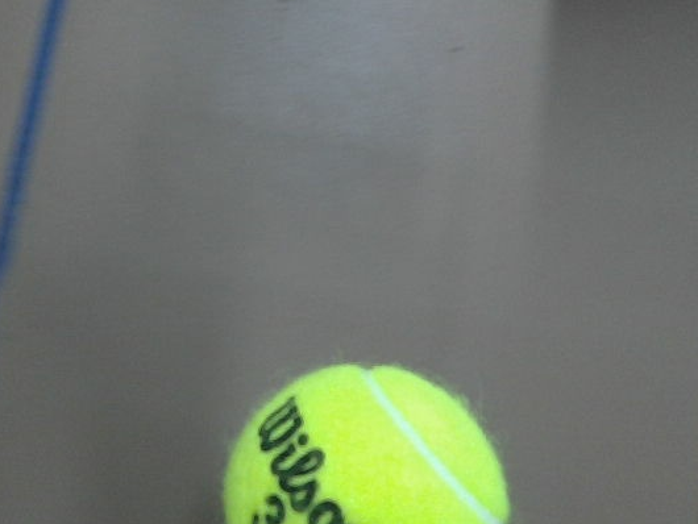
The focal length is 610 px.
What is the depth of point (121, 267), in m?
0.319
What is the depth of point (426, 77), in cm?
34.3
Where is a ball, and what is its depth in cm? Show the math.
Location: (358, 456)
Edge pixels: (231, 456), (495, 456)
Size in pixels = 495 - 231 = 264 px
True size ~ 7.2 cm
Depth = focal length * true size / size in pixels = 610 * 7.2 / 264 = 16.6 cm
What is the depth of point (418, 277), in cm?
33.2
